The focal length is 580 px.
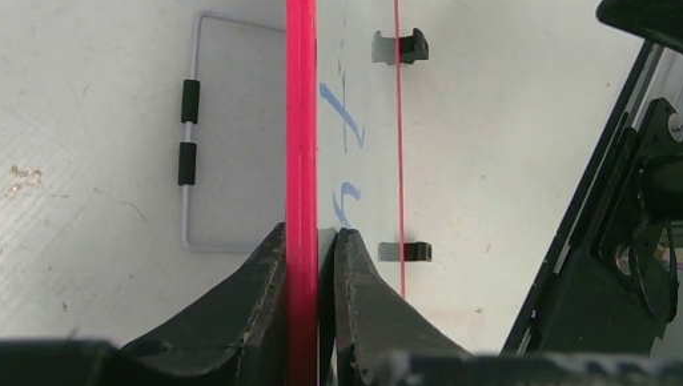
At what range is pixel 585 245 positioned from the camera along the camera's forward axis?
1.694 feet

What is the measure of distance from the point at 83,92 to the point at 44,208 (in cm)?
7.0

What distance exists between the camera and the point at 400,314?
8.9cm

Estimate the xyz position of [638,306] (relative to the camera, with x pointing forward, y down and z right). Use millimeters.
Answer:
(546, 107, 280)

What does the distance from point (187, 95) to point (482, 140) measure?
0.243 m

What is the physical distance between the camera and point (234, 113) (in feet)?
1.222

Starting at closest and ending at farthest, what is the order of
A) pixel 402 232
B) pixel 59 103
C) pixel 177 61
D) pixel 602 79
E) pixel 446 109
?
pixel 59 103
pixel 177 61
pixel 402 232
pixel 446 109
pixel 602 79

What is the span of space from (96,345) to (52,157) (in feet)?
1.050

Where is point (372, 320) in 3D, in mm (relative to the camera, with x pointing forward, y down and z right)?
(86, 19, 5)

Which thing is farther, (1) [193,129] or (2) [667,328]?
(2) [667,328]

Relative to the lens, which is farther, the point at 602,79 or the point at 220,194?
the point at 602,79

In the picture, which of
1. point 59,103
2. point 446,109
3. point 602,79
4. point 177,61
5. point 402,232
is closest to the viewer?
point 59,103

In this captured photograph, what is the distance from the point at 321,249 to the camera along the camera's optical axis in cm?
11.8

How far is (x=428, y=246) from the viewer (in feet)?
1.347

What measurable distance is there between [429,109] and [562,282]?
0.196m

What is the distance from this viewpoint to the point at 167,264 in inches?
13.57

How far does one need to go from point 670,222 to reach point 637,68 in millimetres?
160

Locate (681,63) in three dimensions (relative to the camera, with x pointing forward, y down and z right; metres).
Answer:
(0.624, -0.142, 0.371)

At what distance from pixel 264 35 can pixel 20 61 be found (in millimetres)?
149

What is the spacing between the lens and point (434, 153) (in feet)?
1.469

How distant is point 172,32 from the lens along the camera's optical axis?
0.356 meters

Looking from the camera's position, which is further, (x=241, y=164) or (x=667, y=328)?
(x=667, y=328)

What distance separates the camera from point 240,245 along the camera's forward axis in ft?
1.206
